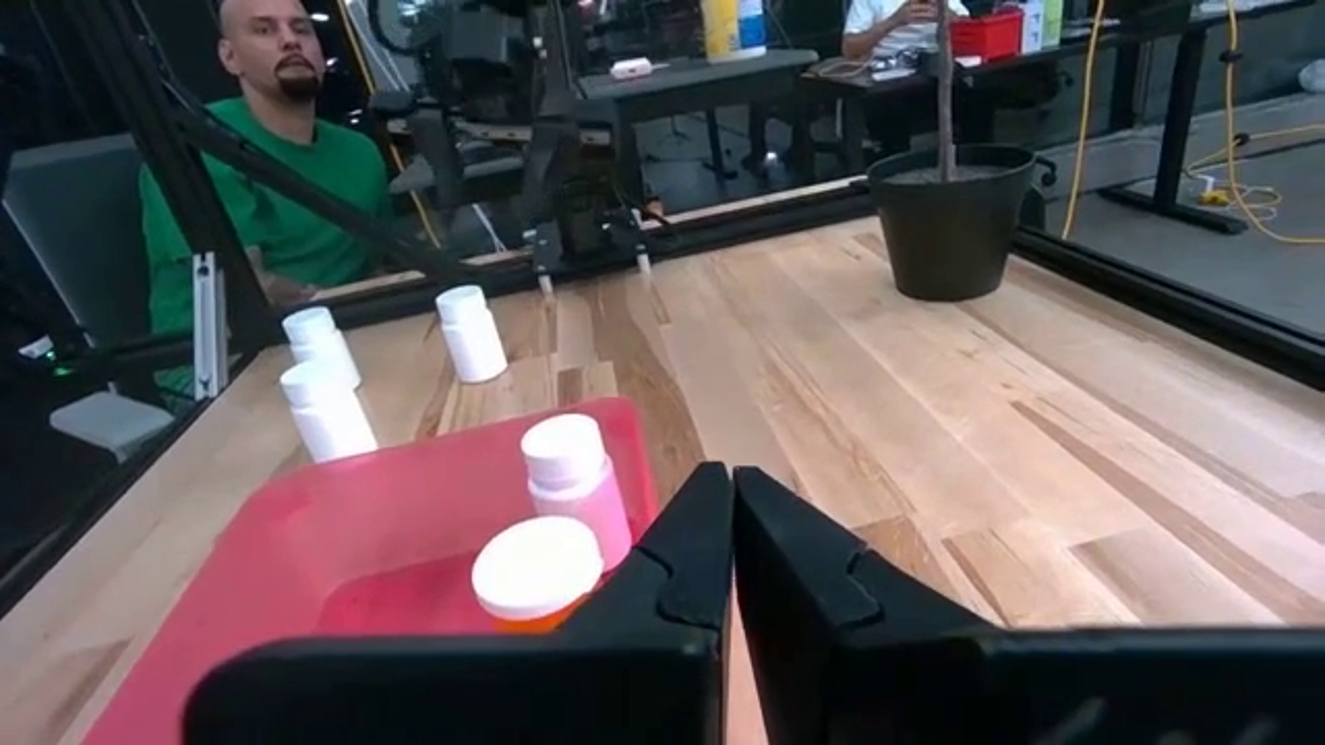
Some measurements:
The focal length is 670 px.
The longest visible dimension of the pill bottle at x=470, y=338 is 7.9 cm.
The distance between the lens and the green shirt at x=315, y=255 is 134.8 cm.
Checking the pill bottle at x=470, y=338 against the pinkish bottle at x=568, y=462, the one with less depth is the pinkish bottle.
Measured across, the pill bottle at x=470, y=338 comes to 4.3 cm.
